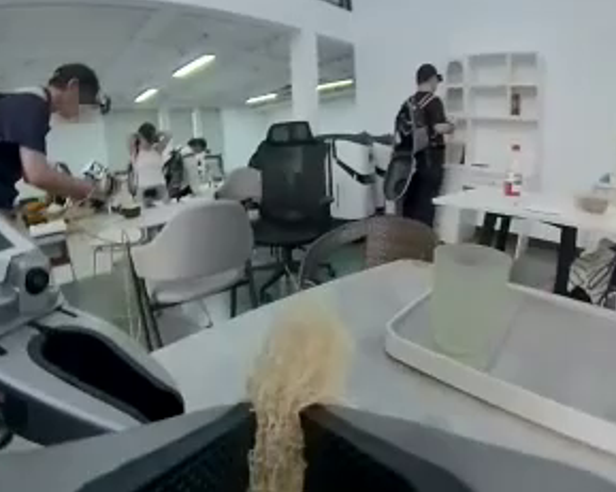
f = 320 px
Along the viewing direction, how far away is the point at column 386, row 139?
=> Approx. 3.18 metres
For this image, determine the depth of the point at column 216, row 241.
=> Approx. 1.04 metres
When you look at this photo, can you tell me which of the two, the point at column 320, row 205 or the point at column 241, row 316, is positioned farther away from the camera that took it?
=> The point at column 320, row 205
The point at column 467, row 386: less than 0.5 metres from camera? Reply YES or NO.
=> YES
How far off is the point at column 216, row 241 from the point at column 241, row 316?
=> Approx. 0.65 metres
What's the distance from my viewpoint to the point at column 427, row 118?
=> Approx. 2.60 metres
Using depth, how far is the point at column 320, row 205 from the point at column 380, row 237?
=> Approx. 1.03 metres
